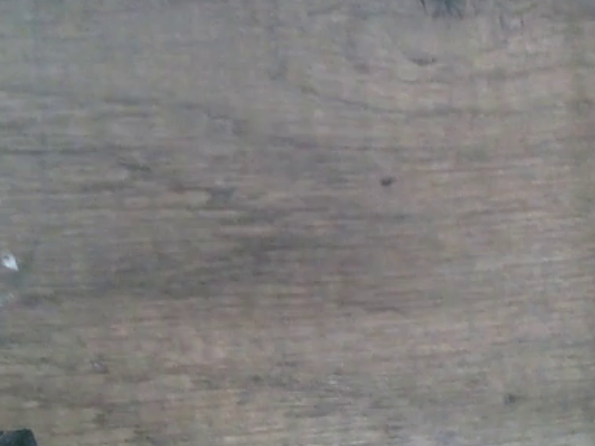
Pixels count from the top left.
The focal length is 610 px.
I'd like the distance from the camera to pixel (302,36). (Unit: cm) 14.6
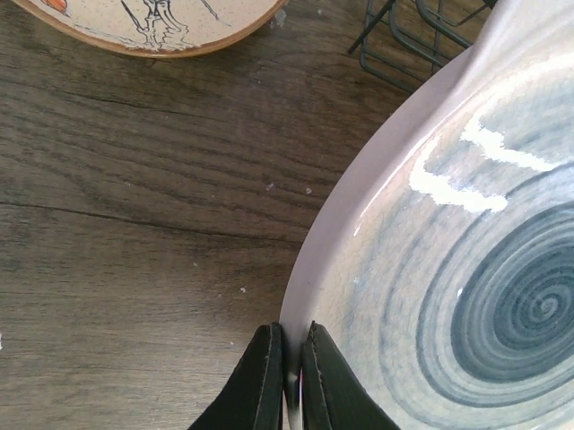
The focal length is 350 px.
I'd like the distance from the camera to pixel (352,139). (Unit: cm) 23.9
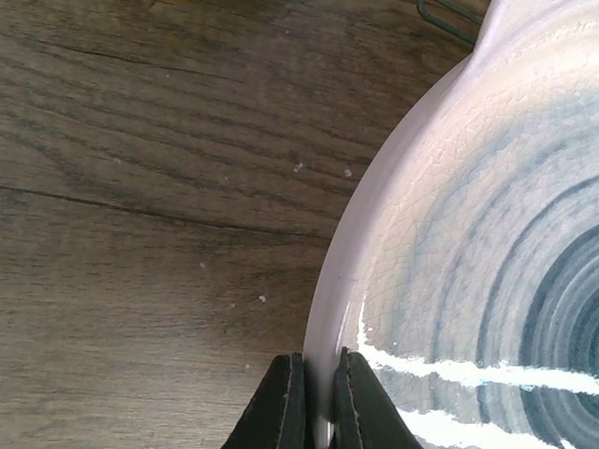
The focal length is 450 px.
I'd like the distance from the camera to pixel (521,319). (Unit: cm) 11.0
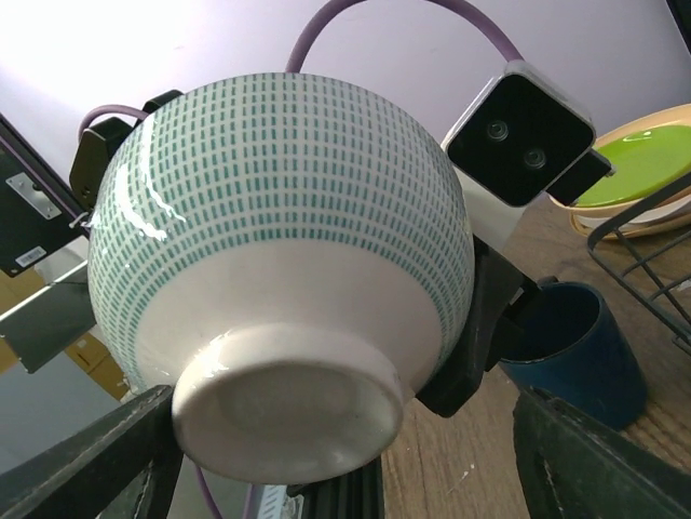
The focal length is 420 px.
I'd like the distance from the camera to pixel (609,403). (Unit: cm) 29.1
